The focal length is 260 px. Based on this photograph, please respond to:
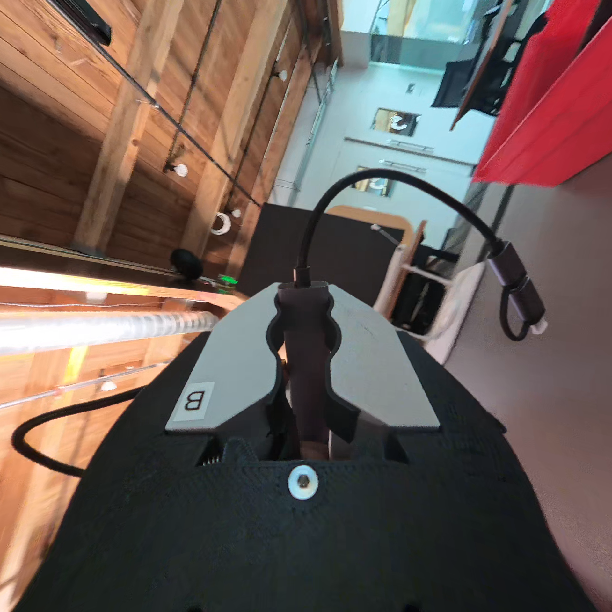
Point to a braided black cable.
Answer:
(19, 437)

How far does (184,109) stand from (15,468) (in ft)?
12.572

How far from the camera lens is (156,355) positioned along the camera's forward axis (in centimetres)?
347.2

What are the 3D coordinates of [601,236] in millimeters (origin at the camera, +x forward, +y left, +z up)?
(249, -287, 68)

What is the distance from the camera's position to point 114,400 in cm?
38.3

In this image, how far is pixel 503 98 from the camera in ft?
6.412

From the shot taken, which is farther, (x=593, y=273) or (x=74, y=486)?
(x=74, y=486)

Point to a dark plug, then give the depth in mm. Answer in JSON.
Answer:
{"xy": [516, 278], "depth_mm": 125}

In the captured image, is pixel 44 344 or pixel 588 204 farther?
pixel 44 344

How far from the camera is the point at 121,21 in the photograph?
2.050 metres

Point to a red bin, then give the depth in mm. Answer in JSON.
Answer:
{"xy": [546, 116], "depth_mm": 248}

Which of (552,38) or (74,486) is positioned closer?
(552,38)

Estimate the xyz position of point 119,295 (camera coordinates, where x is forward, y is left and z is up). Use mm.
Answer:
(2851, 2069, 119)

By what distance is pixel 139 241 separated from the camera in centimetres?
287.0

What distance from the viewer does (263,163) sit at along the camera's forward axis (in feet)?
14.937

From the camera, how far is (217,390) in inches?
2.99

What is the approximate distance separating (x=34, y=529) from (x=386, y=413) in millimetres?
4814

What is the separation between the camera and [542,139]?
276 millimetres

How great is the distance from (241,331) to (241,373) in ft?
0.074

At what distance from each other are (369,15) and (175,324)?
225.21 inches

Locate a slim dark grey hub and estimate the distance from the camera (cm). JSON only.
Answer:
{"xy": [306, 347], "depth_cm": 11.8}
